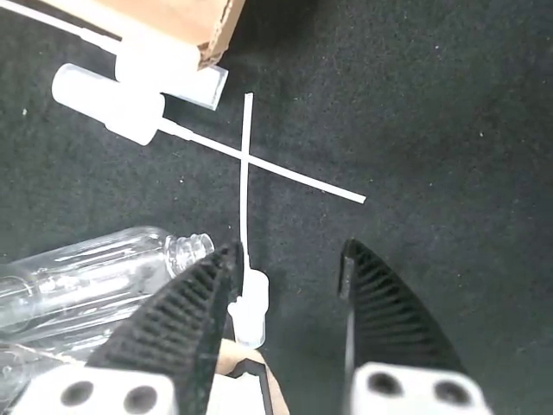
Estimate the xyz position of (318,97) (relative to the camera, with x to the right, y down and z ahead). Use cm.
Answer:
(2.1, -4.8, 17.7)

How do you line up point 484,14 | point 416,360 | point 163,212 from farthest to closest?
point 163,212 > point 484,14 > point 416,360

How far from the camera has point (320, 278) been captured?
217mm

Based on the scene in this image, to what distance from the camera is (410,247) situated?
207 mm

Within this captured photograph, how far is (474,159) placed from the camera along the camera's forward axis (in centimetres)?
18.6

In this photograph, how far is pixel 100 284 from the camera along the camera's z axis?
0.678 feet

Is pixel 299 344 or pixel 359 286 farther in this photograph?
pixel 299 344

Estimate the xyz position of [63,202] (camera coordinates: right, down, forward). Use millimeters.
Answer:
(-107, -1, 204)

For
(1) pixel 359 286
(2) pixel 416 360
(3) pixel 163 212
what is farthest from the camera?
(3) pixel 163 212

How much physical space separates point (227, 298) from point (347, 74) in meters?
0.11

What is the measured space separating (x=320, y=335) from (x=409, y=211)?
0.09 metres

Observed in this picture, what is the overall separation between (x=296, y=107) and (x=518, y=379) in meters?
0.22

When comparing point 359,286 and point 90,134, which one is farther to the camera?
point 90,134

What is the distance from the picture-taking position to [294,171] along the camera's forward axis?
19.1 cm

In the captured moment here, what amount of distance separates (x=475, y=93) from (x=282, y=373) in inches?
7.53

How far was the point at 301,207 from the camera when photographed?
0.655ft

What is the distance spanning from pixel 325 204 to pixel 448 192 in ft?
0.20

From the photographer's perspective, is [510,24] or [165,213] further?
[165,213]

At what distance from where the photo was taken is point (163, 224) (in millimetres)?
207

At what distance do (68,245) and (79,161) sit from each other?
4.8cm

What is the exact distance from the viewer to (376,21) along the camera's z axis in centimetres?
16.3

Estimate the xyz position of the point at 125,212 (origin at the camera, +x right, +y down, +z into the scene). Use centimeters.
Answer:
(-7.6, 0.4, 20.5)

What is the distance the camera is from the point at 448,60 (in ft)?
0.55
